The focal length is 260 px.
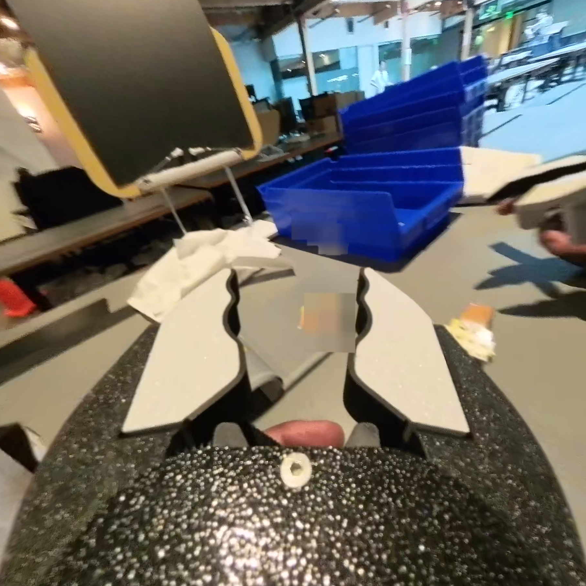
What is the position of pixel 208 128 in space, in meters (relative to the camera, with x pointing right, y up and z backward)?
(-0.168, 0.330, -0.526)

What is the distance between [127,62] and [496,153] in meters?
0.674

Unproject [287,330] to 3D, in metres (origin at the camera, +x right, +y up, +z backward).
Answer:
(-0.006, -0.044, -0.306)

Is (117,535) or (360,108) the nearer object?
(117,535)

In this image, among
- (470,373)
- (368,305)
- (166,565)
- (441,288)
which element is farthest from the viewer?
(441,288)

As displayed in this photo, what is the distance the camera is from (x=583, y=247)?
0.219 metres

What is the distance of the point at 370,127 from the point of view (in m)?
0.653

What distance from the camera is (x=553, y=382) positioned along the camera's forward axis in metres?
0.193

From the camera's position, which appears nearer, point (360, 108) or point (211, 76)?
point (211, 76)

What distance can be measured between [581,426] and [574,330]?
0.316 feet

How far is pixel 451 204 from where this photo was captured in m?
0.402

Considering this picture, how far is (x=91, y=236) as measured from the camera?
1387 millimetres

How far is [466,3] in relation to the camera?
464.1 centimetres

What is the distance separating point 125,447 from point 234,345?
0.034 metres

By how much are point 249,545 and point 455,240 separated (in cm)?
43.8

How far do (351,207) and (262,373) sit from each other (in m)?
0.255

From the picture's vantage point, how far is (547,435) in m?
0.169

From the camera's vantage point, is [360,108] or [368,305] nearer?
[368,305]

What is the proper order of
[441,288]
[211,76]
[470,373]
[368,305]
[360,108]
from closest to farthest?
1. [470,373]
2. [368,305]
3. [441,288]
4. [211,76]
5. [360,108]

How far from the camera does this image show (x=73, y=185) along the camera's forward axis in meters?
2.404

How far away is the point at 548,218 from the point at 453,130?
0.409m

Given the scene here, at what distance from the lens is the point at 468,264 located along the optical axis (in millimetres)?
330

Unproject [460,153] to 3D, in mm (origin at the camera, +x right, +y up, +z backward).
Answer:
(264, 221, -403)
